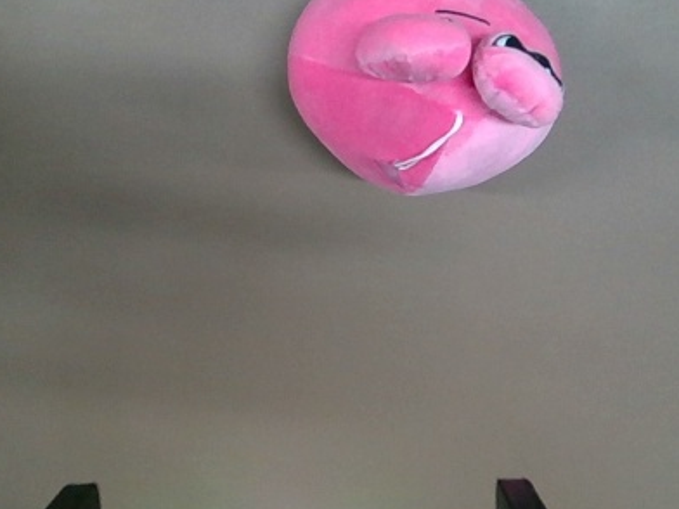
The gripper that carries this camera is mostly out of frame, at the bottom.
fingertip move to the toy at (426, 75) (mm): right 56, up 129 and forward 203
